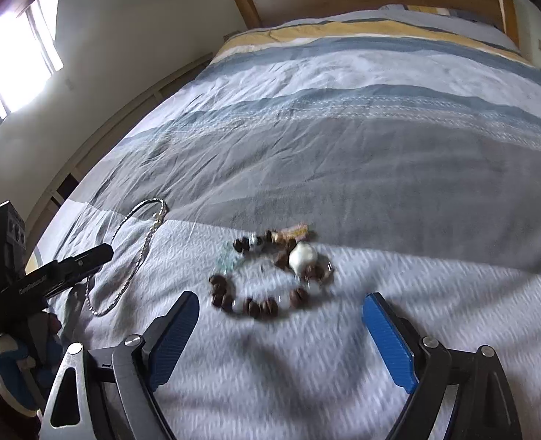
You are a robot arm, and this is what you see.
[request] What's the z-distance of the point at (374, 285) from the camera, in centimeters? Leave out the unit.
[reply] 10.6
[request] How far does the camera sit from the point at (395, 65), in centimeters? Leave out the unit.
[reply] 30.8
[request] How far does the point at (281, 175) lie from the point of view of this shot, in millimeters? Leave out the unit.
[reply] 187
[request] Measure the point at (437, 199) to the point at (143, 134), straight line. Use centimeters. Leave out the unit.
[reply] 64.1
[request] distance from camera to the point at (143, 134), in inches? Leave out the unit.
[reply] 20.3
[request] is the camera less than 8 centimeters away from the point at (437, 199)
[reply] No
